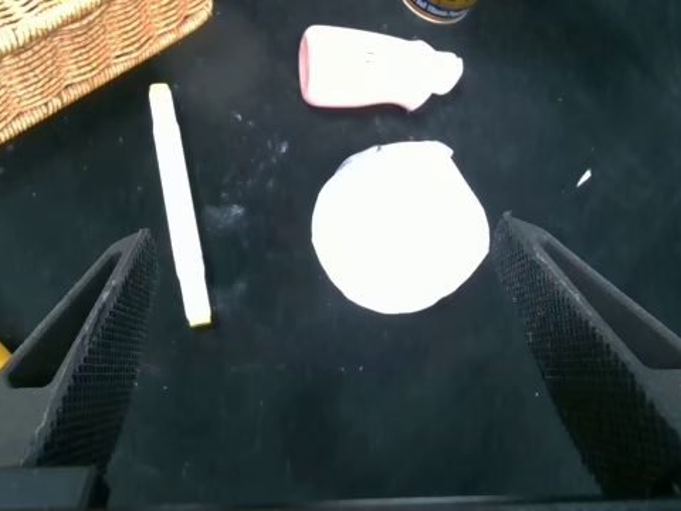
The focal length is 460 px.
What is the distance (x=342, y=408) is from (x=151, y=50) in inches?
10.05

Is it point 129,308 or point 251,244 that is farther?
point 251,244

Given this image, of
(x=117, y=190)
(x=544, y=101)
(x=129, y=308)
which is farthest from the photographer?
(x=544, y=101)

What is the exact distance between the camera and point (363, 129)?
0.325 metres

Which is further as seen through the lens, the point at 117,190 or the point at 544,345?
the point at 117,190

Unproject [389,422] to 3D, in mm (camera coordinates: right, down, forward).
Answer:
(28, 98, 275)

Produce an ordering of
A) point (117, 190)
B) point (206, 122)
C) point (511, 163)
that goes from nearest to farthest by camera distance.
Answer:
point (117, 190) → point (206, 122) → point (511, 163)

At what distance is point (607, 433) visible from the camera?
0.088 m

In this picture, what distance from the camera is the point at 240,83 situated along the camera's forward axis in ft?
0.999

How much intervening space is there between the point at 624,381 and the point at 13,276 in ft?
0.888

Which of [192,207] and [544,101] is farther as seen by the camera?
[544,101]

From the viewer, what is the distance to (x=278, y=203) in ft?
0.953

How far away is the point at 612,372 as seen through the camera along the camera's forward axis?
86 millimetres

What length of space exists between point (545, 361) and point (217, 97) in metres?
0.262

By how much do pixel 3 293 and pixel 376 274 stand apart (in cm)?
20.8

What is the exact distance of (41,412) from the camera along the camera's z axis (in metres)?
0.062

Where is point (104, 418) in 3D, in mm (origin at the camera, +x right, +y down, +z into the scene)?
(-43, 30, 80)

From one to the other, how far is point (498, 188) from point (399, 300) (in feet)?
0.423

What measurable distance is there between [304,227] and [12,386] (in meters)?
0.231

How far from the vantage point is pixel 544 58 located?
0.398m

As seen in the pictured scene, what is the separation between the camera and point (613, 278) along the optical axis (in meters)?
0.355

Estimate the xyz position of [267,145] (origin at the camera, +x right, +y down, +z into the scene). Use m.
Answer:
(-0.049, -0.073, 0.299)

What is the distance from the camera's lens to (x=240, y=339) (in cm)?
26.1
